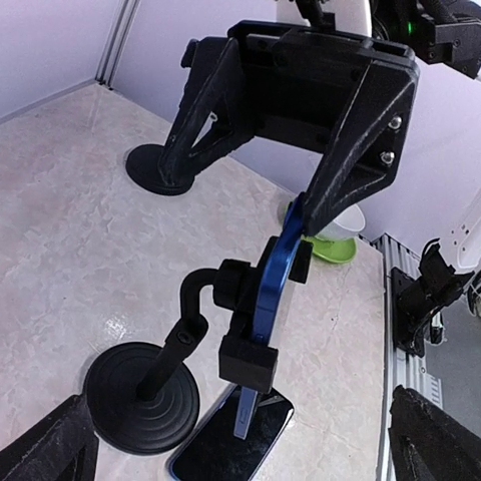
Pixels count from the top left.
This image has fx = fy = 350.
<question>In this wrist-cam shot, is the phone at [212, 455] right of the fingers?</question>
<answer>No.</answer>
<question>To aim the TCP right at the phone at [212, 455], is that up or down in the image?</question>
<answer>down</answer>
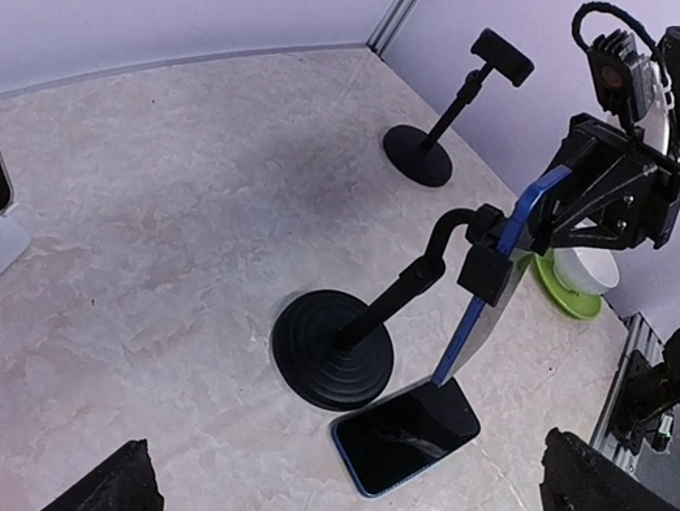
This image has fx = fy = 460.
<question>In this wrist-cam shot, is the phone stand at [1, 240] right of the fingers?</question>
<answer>No.</answer>
